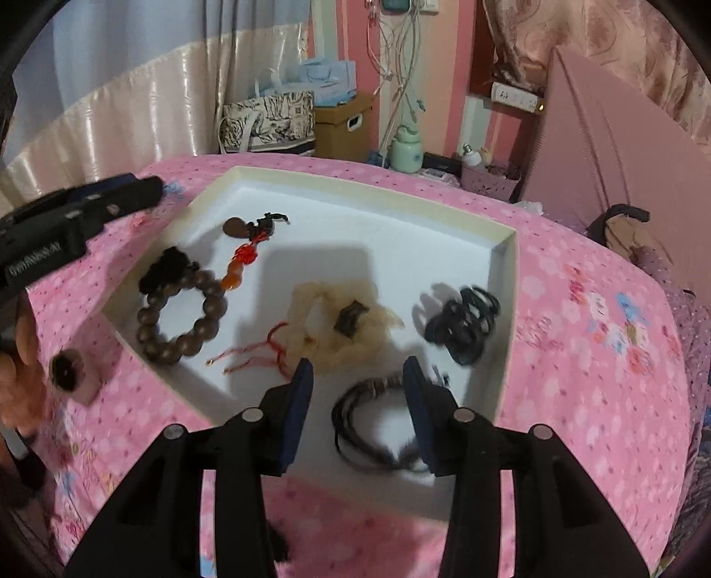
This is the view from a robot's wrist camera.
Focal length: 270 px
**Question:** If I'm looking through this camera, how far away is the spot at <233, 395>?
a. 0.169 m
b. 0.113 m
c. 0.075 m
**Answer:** a.

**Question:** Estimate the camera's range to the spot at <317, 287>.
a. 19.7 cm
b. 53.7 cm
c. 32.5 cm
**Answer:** a.

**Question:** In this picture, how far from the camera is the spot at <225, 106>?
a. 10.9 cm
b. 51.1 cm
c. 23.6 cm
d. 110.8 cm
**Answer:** b.

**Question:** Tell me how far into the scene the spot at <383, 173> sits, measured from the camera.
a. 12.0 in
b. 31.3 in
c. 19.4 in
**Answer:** a.

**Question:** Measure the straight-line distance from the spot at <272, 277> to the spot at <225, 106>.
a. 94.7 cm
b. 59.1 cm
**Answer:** b.

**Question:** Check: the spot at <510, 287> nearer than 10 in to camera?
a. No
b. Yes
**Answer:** b.

